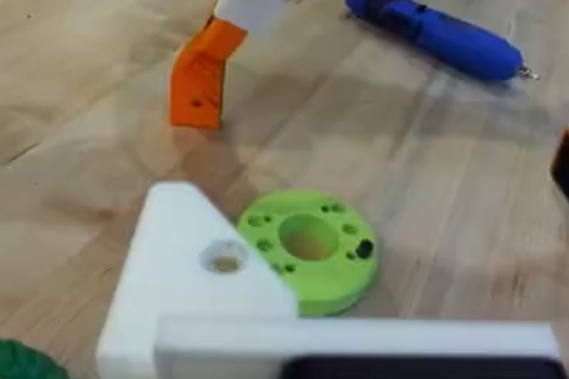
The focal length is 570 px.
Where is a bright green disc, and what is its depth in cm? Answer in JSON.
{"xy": [304, 228], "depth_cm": 37.7}
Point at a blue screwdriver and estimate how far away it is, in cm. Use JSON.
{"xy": [464, 46], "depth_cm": 59.4}
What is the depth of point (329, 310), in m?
0.333
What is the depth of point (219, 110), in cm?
45.2
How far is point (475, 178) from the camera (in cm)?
46.9
